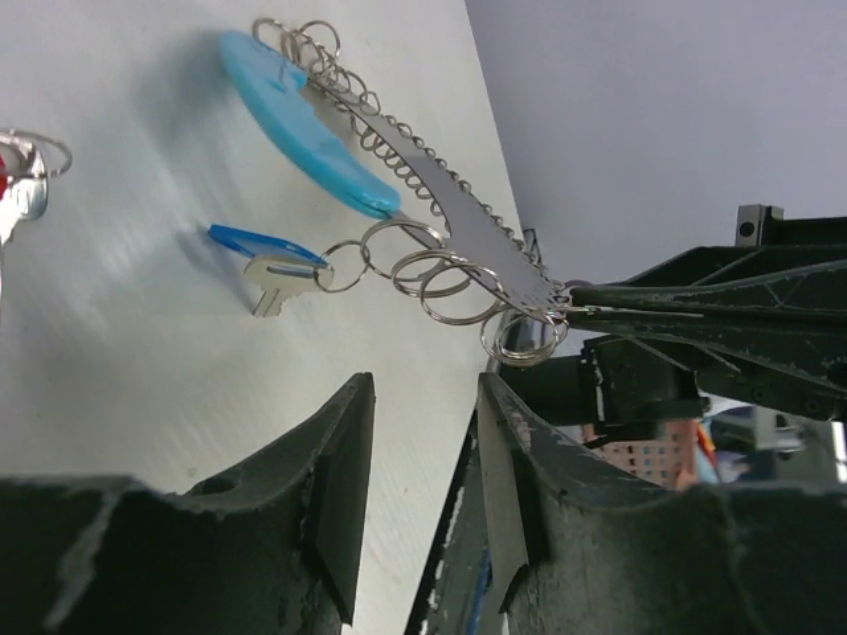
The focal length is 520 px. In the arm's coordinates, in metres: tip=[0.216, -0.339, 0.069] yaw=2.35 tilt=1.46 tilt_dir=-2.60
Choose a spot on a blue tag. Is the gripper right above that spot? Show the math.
Blue tag: pixel (269, 82)
Spot straight below the gripper: (250, 408)
Gap right in the image: about -0.047 m, ignoring height (the point only appears right of the landing spot because of the viewpoint)
Gap up in the image: about 0.087 m
Image right, in the arm's axes = (cos(yaw), sin(yaw)) = (cos(2.35), sin(2.35)) = (-0.703, 0.711)
Image up, in the arm's axes = (-sin(yaw), cos(yaw)) = (-0.711, -0.703)
Move = gap right * image right + gap up * image up = -0.047 * (-0.703, 0.711) + 0.087 * (-0.711, -0.703) = (-0.029, -0.095) m
Goal = tip + move = (0.216, -0.339) + (-0.029, -0.095) = (0.187, -0.434) m
Length of the move = sqrt((-0.029)^2 + (-0.095)^2) = 0.099 m
Lined up (within 0.02 m)? 0.099 >= 0.02, so no
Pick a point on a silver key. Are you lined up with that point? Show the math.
Silver key: pixel (283, 277)
Spot straight below the gripper: (250, 408)
Gap right in the image: about -0.016 m, ignoring height (the point only appears right of the landing spot because of the viewpoint)
Gap up in the image: about 0.037 m
Image right, in the arm's axes = (cos(yaw), sin(yaw)) = (cos(2.35), sin(2.35)) = (-0.703, 0.711)
Image up, in the arm's axes = (-sin(yaw), cos(yaw)) = (-0.711, -0.703)
Move = gap right * image right + gap up * image up = -0.016 * (-0.703, 0.711) + 0.037 * (-0.711, -0.703) = (-0.015, -0.037) m
Goal = tip + move = (0.216, -0.339) + (-0.015, -0.037) = (0.201, -0.376) m
Length of the move = sqrt((-0.015)^2 + (-0.037)^2) = 0.040 m
Lined up (within 0.02 m)? 0.040 >= 0.02, so no
